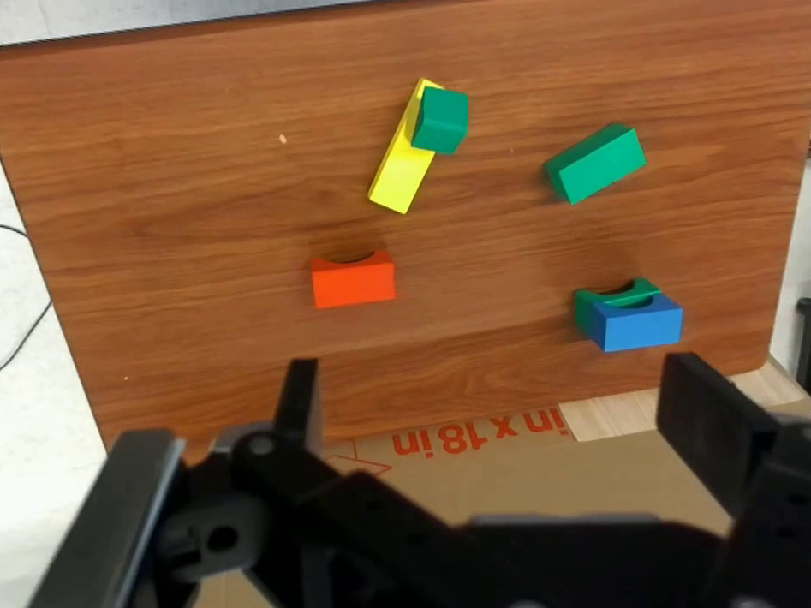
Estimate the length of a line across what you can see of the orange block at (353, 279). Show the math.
Physical size ≈ 6.1 cm
Edges: (312, 285), (393, 274)
Size in the image = √((393 - 312)² + (285 - 274)²) = 82 px
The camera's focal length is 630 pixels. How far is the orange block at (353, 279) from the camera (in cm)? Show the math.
Depth = focal length × physical size / size in the image = 630 × 6.1 / 82 = 46.9 cm
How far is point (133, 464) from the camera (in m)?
0.10
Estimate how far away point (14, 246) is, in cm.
116.7
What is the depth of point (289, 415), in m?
0.12
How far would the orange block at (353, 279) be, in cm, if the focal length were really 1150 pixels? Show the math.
Depth = focal length × physical size / size in the image = 1150 × 6.1 / 82 = 85.5 cm
